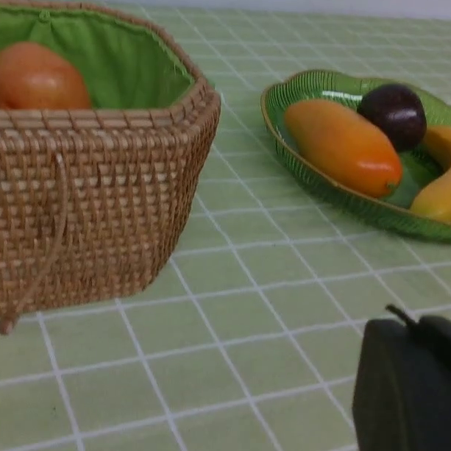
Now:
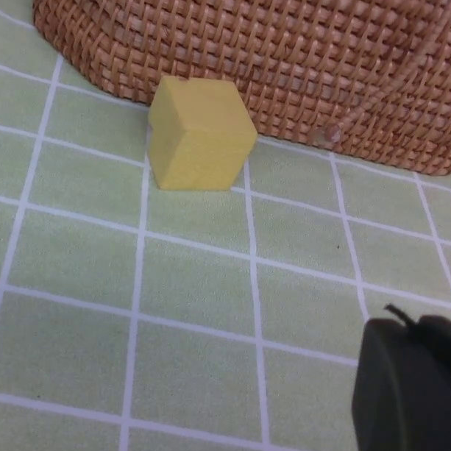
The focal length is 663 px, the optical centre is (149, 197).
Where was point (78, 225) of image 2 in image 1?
out of view
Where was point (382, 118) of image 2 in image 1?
[65, 274]
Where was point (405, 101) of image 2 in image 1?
[75, 257]
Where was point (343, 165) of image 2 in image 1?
[51, 319]
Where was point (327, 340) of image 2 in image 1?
out of view
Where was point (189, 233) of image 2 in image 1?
out of view
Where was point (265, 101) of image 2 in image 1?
out of view
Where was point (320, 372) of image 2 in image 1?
out of view
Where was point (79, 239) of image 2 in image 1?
out of view
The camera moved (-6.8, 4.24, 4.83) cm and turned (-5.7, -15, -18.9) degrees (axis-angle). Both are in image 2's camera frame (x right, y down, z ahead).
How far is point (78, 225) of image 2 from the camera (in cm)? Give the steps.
Match in image 1: out of view, so can't triangulate
Depth by eye ≈ 24.6 cm
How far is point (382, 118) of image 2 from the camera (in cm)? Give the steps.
Match in image 1: (65, 274)
Lens distortion: small
Without the rotation = (65, 274) rotated by (5.7, 15, 18.9) degrees = (227, 206)
Shift in x = 227 - 382 = -155 px
Pixels from centre = 227 - 149 = 78 px
Depth = (focal length · move right - pixels from centre · move ahead) / shift = (663 · (-6.8) - 78 · 4.83) / (-155) = (-4508.4 - 376.74) / (-155) = -4885.14 / (-155) = 31.5 cm
